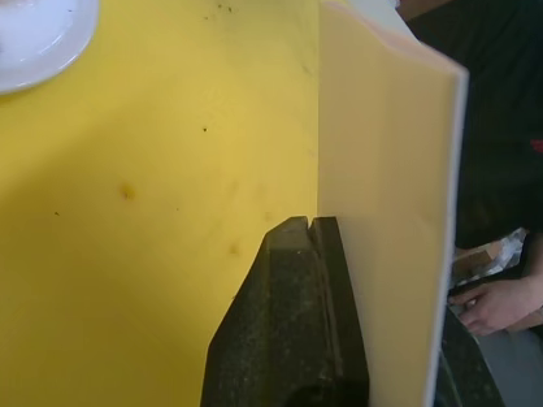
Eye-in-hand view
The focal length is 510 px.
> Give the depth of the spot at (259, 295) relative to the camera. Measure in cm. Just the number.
6.8
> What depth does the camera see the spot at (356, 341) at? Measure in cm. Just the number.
6.1
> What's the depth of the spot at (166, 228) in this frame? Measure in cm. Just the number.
14.7
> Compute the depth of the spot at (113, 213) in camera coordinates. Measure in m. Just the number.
0.135
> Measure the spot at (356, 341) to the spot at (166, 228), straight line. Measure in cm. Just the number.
9.5
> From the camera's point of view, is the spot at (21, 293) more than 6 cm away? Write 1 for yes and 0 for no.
1
